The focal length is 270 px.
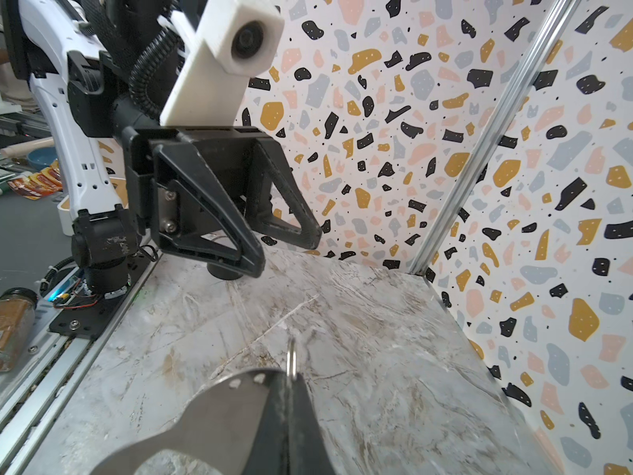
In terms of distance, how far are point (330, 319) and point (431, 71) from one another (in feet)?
1.905

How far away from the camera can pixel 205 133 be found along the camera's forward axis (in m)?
0.160

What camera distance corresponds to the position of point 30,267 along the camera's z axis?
426 mm

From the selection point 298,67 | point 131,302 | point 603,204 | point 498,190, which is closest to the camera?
point 131,302

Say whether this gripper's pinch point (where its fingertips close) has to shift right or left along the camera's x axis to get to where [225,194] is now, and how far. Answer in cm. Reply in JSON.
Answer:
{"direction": "left", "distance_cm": 3.7}

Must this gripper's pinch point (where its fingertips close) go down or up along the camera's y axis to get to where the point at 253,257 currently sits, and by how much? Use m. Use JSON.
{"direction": "up", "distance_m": 0.040}

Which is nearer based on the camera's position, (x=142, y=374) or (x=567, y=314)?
(x=142, y=374)

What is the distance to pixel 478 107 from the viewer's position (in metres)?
0.696

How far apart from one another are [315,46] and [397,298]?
1.951 ft

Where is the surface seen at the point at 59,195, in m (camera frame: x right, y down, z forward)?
(-0.661, -0.102, 0.612)

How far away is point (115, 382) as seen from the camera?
0.337 meters

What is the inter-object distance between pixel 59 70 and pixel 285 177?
0.284 m

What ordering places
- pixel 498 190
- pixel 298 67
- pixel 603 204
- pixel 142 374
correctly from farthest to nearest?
1. pixel 498 190
2. pixel 298 67
3. pixel 603 204
4. pixel 142 374

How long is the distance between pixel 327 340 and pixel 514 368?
1.248ft

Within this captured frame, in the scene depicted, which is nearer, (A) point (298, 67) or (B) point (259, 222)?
(B) point (259, 222)

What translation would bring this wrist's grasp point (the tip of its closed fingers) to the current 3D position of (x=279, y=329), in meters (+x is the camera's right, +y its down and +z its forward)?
(-0.061, 0.114, 0.408)

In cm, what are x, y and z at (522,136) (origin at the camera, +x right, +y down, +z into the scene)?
(45.9, -21.5, 65.7)

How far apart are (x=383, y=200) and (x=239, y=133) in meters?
0.650

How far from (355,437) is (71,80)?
1.690ft

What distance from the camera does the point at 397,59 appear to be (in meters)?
0.632

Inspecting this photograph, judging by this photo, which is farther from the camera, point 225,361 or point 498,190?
point 498,190

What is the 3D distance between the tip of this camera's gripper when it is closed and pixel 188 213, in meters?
0.109

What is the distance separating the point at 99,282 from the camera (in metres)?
0.404

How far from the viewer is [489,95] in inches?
27.00

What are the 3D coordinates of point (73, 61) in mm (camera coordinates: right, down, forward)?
(-220, -150, 217)

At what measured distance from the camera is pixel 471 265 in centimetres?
72.1

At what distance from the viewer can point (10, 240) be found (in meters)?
0.457
